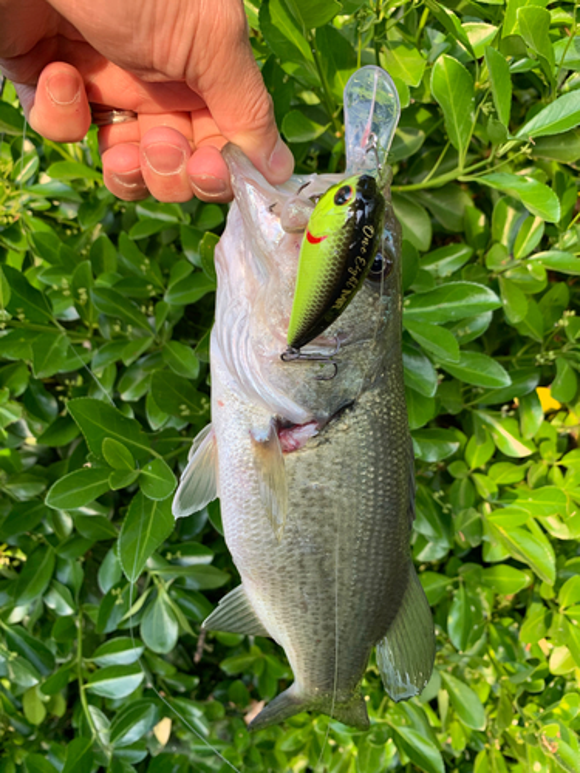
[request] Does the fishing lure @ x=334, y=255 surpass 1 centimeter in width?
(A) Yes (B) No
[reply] (A)
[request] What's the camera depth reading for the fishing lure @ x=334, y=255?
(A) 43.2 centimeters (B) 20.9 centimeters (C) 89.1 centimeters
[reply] (B)
